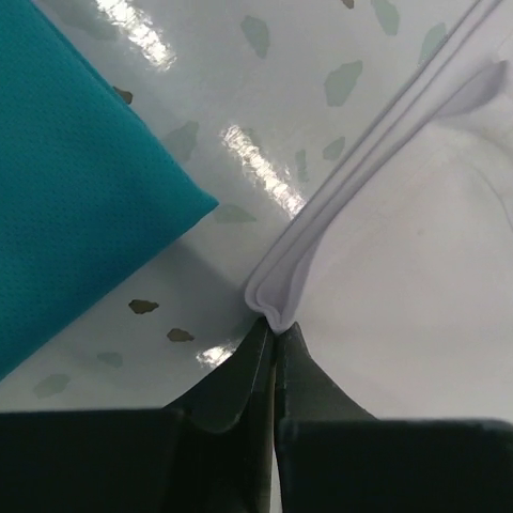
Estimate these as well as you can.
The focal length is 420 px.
How far are the tips of the gripper jaws from the cloth near (70, 195), in metres? A rough figure will do. Just the number. 0.08
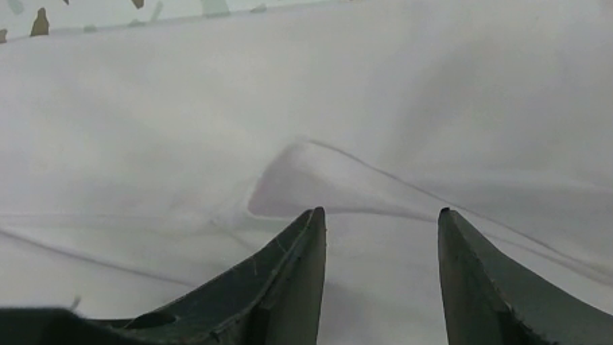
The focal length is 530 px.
How far are the tips of the gripper jaws from the white fabric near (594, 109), in metres? A rough figure will do. Just the number. 0.10
